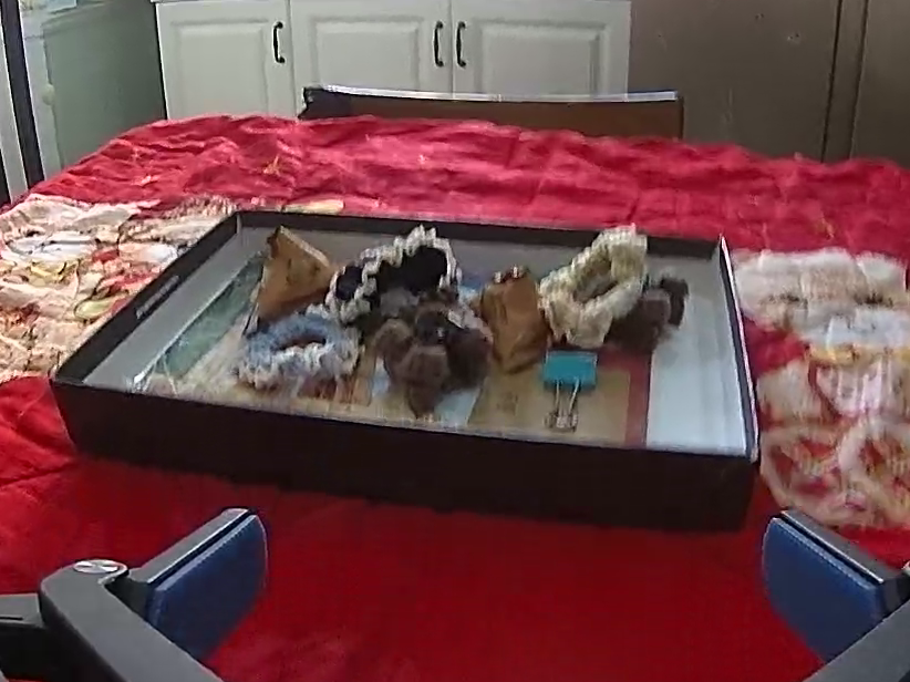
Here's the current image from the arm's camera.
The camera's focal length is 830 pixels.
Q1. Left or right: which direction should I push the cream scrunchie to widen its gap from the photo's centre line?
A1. right

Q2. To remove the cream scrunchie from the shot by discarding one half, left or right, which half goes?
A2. right

